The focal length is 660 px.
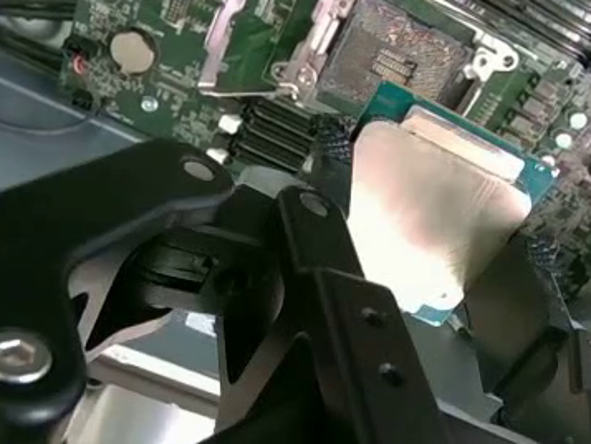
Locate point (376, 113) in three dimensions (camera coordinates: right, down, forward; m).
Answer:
(0.017, -0.023, 0.139)

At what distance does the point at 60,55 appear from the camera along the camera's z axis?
351mm

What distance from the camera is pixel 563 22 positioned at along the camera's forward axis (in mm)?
291

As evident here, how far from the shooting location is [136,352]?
0.752 feet

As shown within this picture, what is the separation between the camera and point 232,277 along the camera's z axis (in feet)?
0.351

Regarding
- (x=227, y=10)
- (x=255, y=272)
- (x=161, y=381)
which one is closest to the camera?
(x=255, y=272)

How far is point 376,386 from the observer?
7.4 cm

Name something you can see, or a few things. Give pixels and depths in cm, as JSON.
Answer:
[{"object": "cpu cover", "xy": [264, 14], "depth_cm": 31.2}]

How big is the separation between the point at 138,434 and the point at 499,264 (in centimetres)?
31.3

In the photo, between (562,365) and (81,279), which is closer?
(81,279)

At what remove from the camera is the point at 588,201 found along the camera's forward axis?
340mm

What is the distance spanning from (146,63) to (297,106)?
0.074 m

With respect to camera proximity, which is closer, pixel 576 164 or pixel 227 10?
pixel 227 10

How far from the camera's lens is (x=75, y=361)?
67mm

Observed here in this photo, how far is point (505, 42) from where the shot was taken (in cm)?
30.2

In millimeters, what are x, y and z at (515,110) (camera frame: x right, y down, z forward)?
(109, -55, 318)

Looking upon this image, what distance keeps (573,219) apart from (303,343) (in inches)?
11.86

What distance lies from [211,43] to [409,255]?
0.148 m
